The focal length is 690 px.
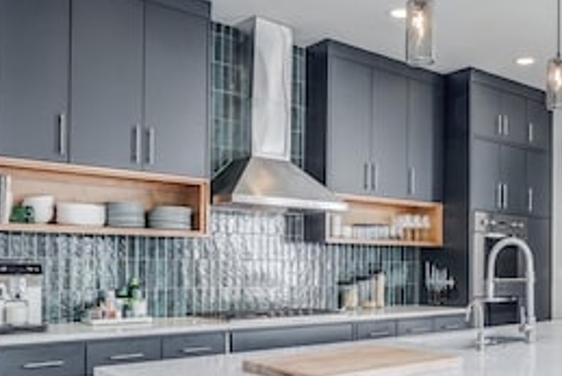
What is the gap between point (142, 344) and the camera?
3646mm

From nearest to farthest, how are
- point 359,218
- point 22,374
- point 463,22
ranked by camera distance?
point 22,374
point 463,22
point 359,218

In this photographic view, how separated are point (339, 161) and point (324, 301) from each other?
1041 millimetres

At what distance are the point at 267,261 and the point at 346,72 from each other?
1471 millimetres

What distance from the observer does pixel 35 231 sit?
401 centimetres

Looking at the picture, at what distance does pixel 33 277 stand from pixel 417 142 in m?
2.91

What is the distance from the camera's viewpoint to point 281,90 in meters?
4.85

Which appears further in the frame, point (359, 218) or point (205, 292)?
point (359, 218)

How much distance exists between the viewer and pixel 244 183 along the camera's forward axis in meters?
4.36

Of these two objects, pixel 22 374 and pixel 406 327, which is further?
pixel 406 327

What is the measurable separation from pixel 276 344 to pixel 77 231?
4.09 ft

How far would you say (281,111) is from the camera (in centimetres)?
485

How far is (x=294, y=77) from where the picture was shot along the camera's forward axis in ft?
17.1

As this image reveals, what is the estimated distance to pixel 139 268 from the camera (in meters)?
4.39

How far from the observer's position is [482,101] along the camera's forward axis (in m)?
5.51

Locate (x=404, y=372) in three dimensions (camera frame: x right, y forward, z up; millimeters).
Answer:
(359, 1943, -539)

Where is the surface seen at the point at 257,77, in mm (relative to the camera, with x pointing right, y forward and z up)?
(-123, 4782, 714)

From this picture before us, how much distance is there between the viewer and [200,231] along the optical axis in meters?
4.34

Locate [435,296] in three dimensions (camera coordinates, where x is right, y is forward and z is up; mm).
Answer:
(1265, 5488, -889)

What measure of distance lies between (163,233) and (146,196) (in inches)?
14.8

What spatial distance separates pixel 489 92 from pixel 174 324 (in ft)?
10.6

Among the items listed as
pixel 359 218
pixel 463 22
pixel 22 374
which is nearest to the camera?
pixel 22 374

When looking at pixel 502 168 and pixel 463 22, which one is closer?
pixel 463 22
